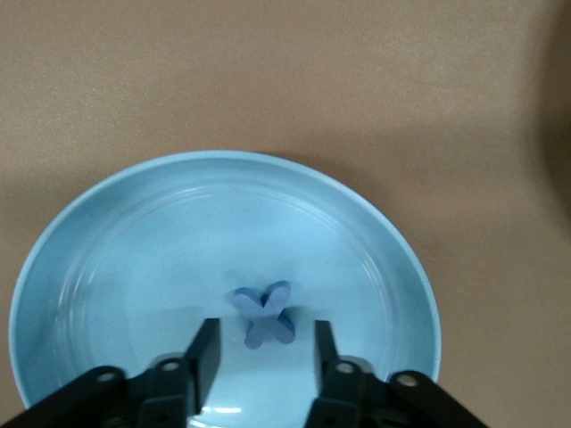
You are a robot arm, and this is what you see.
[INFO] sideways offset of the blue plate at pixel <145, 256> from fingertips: 59 mm to the left
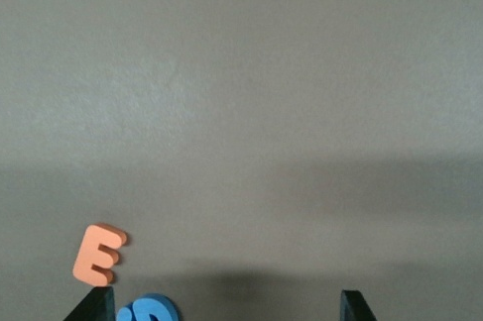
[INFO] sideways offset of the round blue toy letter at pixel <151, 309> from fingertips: 43 mm to the left
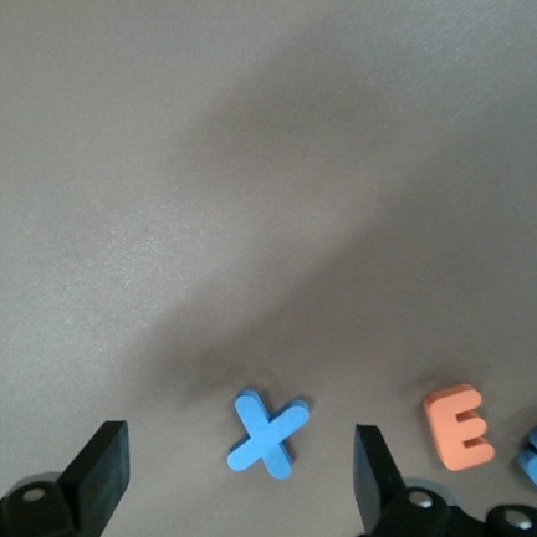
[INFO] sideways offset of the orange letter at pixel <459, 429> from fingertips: 85 mm to the right
